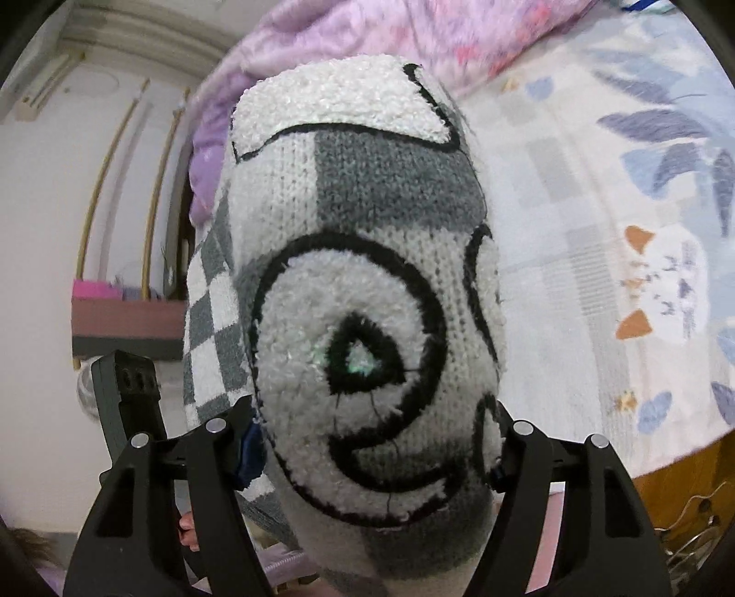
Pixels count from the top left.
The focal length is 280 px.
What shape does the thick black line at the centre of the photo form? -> The thick black line forms a spiral.
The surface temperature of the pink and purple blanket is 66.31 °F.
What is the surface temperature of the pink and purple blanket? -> 66.31 °F
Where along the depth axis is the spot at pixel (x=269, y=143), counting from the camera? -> 7.2 centimeters
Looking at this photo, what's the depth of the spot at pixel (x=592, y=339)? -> 27.0 centimeters
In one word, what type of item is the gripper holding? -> Sweater
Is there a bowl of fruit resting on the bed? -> No, there is not.
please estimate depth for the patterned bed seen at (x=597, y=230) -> 26.9 centimeters
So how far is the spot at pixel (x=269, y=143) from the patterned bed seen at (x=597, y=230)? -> 38.5 centimeters
